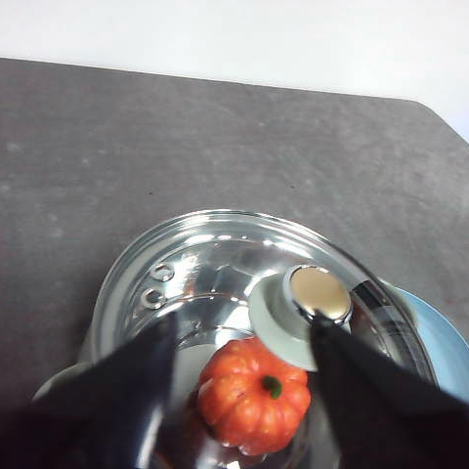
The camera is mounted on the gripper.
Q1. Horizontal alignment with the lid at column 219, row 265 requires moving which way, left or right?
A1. left

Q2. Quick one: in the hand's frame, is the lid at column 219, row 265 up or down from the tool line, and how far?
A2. down 3.1 inches

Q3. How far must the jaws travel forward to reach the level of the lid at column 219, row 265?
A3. 8.5 inches

